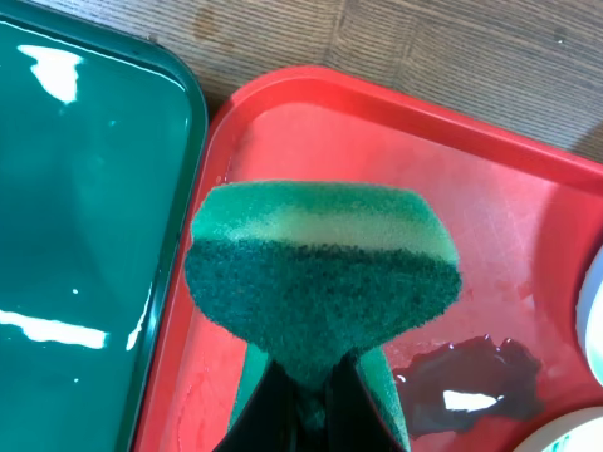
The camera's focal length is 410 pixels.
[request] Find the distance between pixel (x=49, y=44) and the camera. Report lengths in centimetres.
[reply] 16.6 cm
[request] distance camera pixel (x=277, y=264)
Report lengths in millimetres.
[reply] 70 mm
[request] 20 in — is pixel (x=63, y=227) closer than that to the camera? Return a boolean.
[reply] true
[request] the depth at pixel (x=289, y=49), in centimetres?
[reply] 18.5 cm
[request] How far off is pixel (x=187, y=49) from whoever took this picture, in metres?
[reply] 0.178 m
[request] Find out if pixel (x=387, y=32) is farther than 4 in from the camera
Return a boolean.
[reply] true
